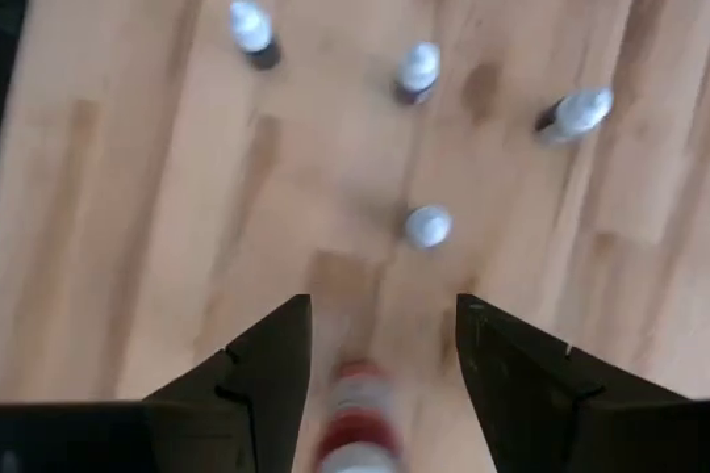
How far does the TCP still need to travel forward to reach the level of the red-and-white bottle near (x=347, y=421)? 3.1 cm
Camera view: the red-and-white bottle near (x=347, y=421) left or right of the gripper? left
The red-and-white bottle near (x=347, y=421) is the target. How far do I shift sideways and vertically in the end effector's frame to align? left by 1.1 cm; down by 6.6 cm
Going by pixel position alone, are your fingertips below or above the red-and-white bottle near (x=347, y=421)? above
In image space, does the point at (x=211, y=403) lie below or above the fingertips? below
